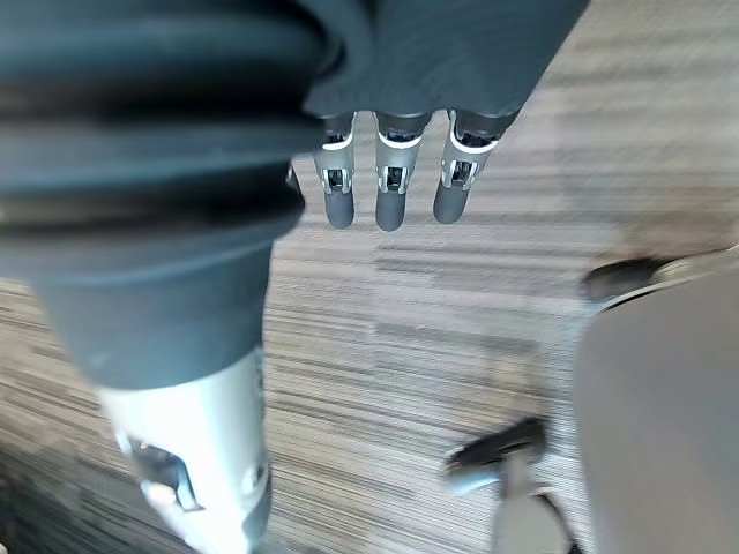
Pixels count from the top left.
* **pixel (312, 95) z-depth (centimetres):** 7.0
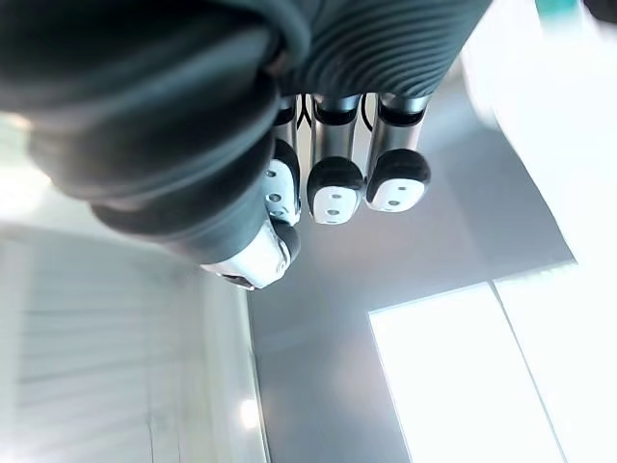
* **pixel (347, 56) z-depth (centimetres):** 7.0
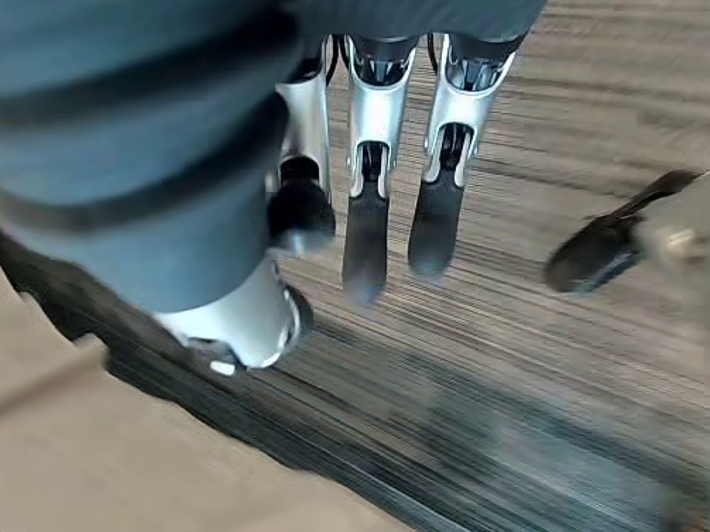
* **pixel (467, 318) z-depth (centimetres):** 66.1
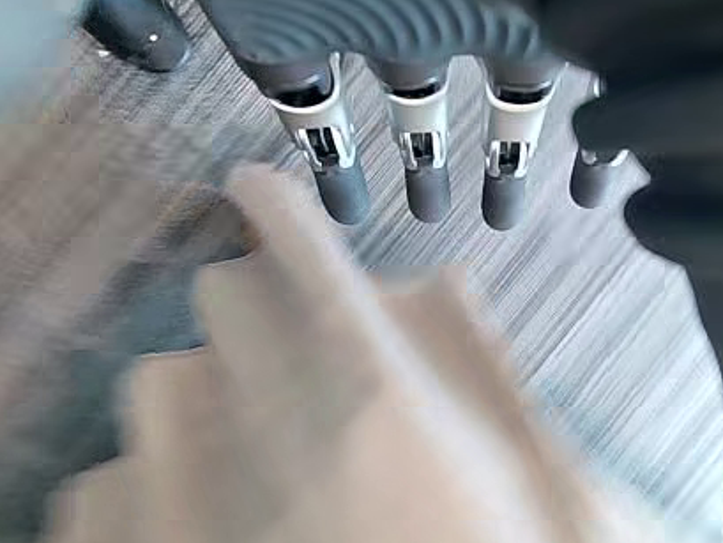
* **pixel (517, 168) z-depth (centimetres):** 15.9
